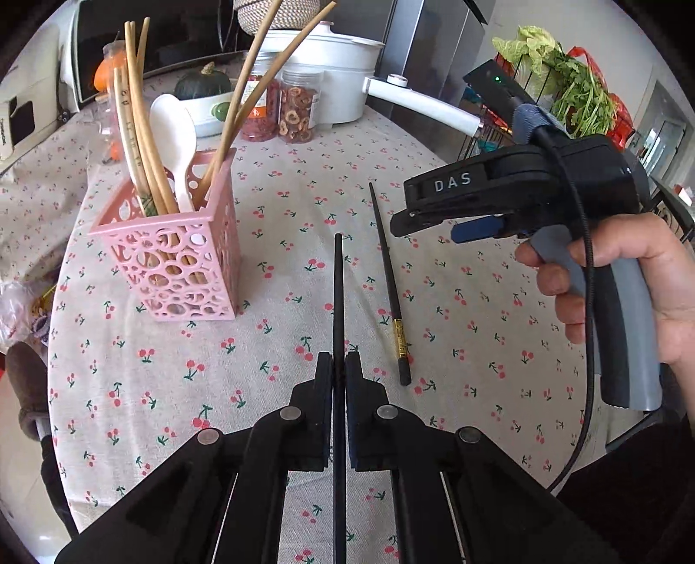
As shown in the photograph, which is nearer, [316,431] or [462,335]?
[316,431]

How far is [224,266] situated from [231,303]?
29 millimetres

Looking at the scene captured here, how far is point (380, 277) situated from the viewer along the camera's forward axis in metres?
0.239

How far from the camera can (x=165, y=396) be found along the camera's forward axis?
5.76 inches

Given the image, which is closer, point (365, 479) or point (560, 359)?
point (365, 479)

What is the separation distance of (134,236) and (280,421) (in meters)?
0.119

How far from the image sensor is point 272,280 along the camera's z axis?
0.714 ft

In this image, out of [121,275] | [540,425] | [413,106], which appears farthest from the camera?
[413,106]

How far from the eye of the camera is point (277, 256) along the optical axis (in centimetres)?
23.3

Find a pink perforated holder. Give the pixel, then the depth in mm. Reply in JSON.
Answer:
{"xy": [173, 265], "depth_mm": 140}

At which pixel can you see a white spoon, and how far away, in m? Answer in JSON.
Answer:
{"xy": [173, 138], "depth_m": 0.127}

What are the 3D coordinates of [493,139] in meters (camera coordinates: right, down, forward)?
(0.320, -0.318, 0.419)

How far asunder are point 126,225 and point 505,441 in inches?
11.36

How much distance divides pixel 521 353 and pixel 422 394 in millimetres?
118

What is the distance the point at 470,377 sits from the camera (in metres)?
0.191

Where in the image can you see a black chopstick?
(338,294)

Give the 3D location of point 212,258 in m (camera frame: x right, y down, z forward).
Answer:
(-0.070, -0.019, 0.136)

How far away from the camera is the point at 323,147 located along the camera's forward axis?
37.1cm

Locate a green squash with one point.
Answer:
(204, 80)

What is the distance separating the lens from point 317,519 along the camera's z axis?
0.390 feet

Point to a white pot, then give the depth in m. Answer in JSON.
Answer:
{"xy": [329, 73], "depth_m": 0.312}

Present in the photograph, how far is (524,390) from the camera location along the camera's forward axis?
0.185 m
